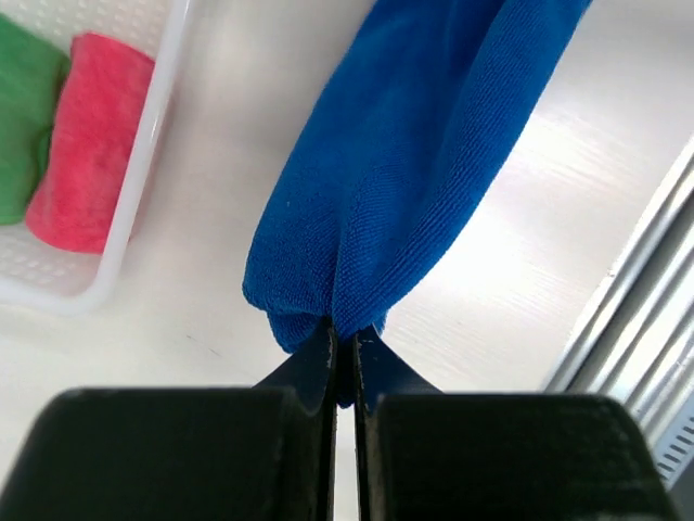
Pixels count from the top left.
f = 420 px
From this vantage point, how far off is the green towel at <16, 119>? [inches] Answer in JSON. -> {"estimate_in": 12.5}
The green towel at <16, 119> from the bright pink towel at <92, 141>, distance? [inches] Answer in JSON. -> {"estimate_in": 3.0}
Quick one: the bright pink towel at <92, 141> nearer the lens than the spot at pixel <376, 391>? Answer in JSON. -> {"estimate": false}
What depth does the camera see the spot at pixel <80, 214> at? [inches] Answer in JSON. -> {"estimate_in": 11.9}
